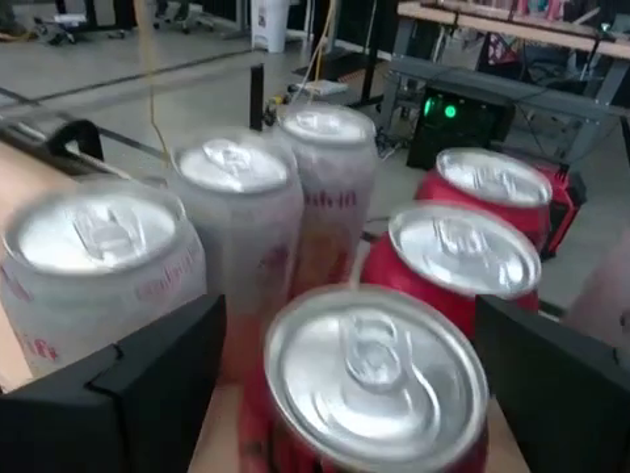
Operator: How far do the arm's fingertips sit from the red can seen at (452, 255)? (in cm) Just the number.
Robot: 5.4
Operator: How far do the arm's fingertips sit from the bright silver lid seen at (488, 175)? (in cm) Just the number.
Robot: 12.6
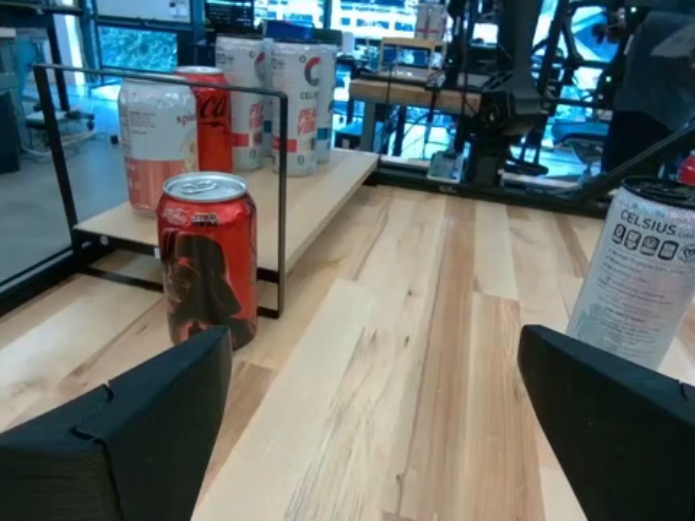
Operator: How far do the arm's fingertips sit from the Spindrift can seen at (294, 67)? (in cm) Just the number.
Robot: 44.5
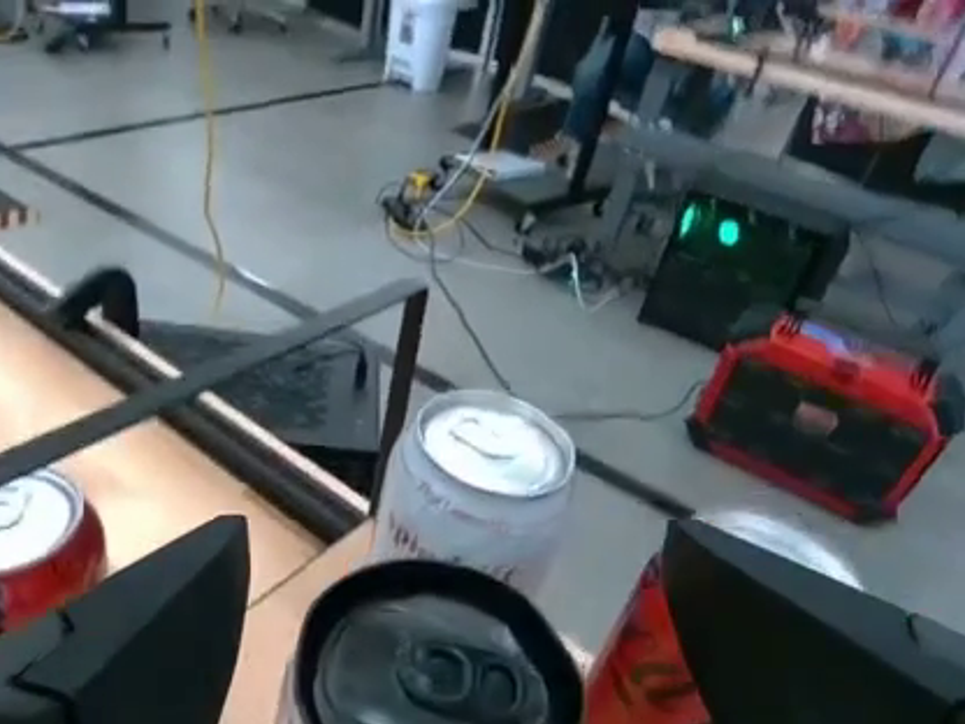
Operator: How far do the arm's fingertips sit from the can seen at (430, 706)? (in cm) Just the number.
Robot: 3.8
